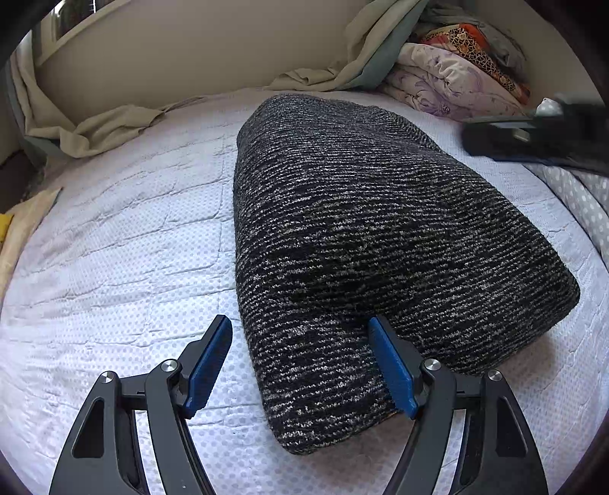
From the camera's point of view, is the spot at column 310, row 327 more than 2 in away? yes
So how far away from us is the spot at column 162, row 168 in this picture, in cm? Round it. Around 33 cm.
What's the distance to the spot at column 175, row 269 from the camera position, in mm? The spot at column 175, row 269 sits about 207 mm away.
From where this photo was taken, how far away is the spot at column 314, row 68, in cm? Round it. 61 cm, roughly.
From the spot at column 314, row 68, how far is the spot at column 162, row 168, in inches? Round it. Straight line: 25 in.
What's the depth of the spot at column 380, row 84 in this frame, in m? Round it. Estimated at 0.54 m.
